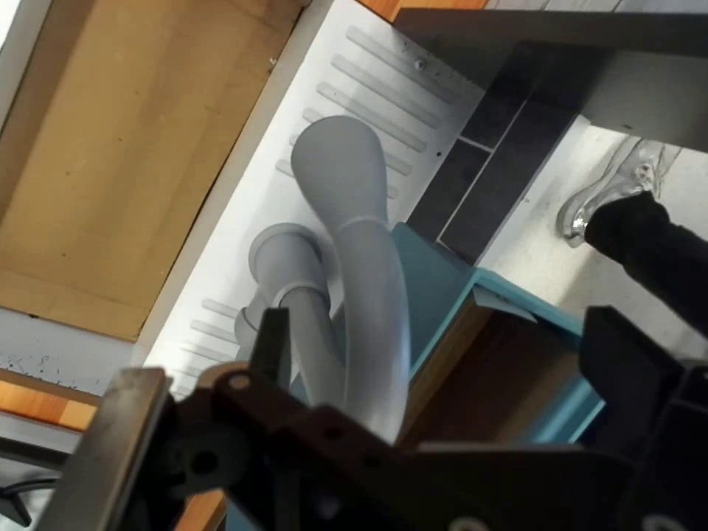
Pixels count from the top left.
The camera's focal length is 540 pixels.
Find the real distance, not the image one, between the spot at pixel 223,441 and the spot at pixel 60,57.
approx. 36.2 cm
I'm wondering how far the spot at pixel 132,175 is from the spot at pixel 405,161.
approx. 21.4 cm
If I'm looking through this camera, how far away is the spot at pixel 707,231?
approx. 123.8 cm
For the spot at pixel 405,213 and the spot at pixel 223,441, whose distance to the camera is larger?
the spot at pixel 405,213
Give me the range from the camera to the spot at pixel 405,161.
approx. 37.1 cm
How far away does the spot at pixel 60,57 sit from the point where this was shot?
approx. 37.2 cm
